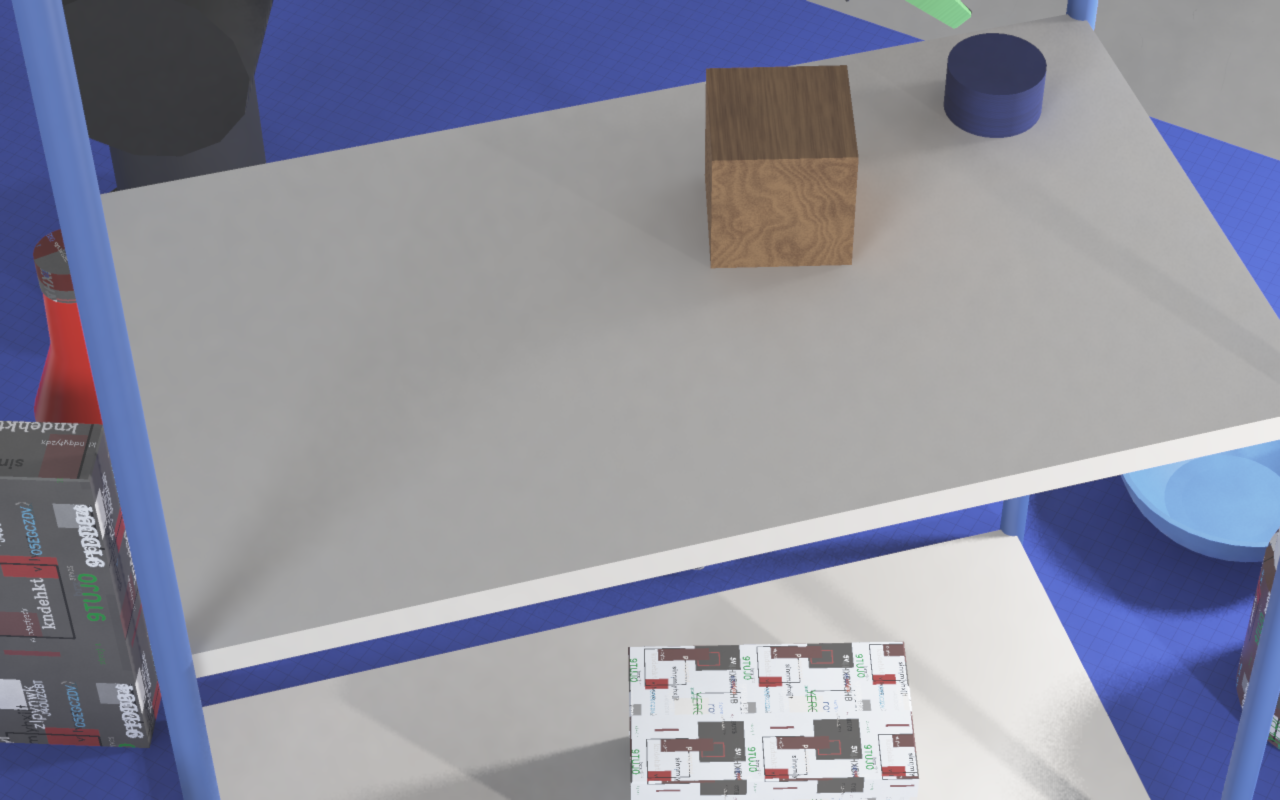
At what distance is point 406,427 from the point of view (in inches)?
37.94

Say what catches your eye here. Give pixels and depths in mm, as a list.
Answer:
- box [771,722]: 1189 mm
- cylinder [994,85]: 1059 mm

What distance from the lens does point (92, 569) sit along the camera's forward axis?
118.7 centimetres

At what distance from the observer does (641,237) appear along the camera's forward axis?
1.032 meters

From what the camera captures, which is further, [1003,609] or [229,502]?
[1003,609]

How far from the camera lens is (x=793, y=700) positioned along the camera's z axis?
1197 millimetres

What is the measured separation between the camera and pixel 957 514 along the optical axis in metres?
1.377

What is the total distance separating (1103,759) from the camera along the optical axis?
1.254m

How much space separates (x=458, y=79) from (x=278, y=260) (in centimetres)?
61.3

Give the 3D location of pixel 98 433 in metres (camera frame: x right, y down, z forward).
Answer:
(-0.231, 0.014, 1.165)

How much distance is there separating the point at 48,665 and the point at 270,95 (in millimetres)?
483

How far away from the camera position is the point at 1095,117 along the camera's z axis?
1.079 meters

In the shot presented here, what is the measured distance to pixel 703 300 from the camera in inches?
39.67

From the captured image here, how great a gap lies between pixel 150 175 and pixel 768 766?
1.530 feet

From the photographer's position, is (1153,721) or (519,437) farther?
(1153,721)

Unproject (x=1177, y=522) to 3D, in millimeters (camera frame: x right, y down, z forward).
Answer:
(259, 59, 1317)

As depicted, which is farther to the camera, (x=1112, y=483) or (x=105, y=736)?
(x=1112, y=483)

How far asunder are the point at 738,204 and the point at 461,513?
0.159 meters
